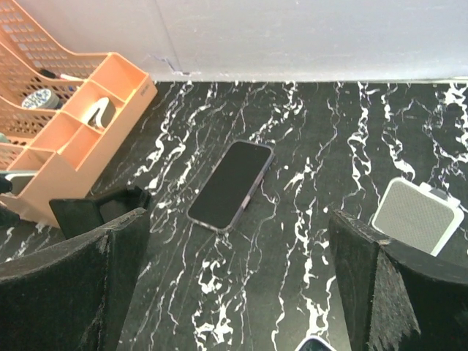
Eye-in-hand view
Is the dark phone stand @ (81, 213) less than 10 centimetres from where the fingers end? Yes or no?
no
